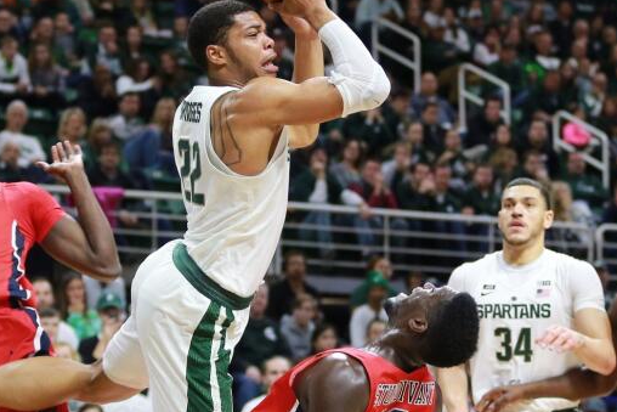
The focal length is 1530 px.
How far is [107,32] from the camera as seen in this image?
17628mm

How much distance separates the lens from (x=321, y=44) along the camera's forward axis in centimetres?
651

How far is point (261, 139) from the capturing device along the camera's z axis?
6024 millimetres

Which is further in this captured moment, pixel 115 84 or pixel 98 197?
pixel 115 84

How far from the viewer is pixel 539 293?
8.22 m

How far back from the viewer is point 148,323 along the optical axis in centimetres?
606

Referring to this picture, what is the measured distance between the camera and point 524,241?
27.2ft

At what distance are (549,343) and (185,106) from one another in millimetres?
2360

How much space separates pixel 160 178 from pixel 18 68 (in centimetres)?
224

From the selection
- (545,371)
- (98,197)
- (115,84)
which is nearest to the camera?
(545,371)

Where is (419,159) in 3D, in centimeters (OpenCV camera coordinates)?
(128, -53, 1780)

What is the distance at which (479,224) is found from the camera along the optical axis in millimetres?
17747

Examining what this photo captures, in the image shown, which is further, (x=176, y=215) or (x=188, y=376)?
(x=176, y=215)

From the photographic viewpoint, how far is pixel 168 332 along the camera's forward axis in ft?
19.8

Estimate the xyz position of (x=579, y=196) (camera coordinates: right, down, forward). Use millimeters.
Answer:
(3316, -116, 18888)

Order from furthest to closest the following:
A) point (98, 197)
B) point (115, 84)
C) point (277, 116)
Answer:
point (115, 84), point (98, 197), point (277, 116)

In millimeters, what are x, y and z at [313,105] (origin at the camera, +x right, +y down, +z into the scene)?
(21, -389, 5925)

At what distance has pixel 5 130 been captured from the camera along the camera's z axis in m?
15.1

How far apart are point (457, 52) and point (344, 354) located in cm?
1565

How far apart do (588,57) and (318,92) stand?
17.5 meters

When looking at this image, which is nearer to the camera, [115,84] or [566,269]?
[566,269]

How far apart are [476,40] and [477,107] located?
6.58 feet

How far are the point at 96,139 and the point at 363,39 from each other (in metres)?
6.78
